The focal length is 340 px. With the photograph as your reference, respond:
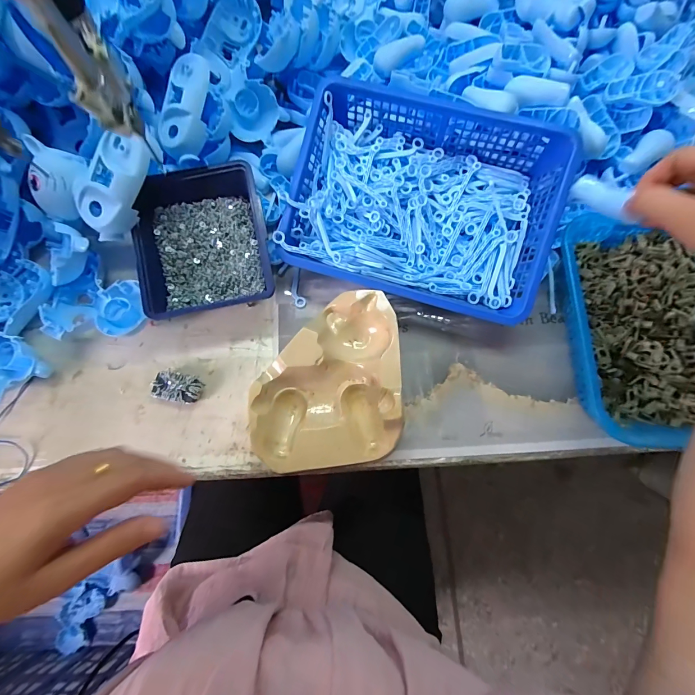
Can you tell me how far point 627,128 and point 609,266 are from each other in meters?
0.16

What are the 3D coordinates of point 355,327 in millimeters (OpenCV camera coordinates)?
(9, -24, 392)

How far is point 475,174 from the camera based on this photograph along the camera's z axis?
400 millimetres

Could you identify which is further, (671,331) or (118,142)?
(671,331)

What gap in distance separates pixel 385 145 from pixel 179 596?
600mm

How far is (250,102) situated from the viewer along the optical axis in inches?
18.02

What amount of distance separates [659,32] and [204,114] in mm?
541

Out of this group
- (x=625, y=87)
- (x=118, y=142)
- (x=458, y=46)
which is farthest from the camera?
(x=458, y=46)

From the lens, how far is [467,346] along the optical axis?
0.41 m

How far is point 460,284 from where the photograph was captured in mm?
394

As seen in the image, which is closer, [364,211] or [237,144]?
[364,211]

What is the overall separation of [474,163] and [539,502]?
971mm

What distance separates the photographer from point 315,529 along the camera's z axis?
1.344 ft

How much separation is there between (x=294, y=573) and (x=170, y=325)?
1.066ft

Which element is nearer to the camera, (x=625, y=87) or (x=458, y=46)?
(x=625, y=87)

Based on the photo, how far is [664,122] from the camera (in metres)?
0.40

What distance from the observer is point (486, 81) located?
16.01 inches

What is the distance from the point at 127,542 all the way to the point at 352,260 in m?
0.33

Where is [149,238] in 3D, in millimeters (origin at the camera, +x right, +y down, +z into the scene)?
(-231, -127, 392)

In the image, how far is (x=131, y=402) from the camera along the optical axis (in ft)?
1.30

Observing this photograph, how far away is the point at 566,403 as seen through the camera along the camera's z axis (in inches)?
15.41

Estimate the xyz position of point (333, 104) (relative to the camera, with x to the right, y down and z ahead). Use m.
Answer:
(-0.017, -0.282, 0.390)

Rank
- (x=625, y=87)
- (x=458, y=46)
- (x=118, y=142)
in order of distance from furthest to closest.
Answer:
1. (x=458, y=46)
2. (x=625, y=87)
3. (x=118, y=142)
